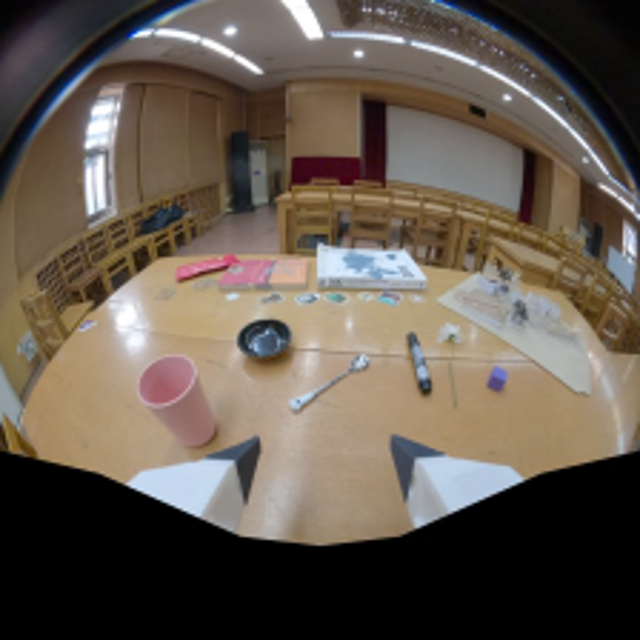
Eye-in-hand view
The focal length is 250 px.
The spot at [158, 172] — depth? Measure in millimetres. Answer in a sentence.
Answer: The spot at [158, 172] has a depth from the camera of 2761 millimeters.
Point to a wooden table. Answer n/a if you can't see it.
Answer: [358, 444]
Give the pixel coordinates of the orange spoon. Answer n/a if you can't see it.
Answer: n/a
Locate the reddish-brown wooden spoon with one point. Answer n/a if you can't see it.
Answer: n/a
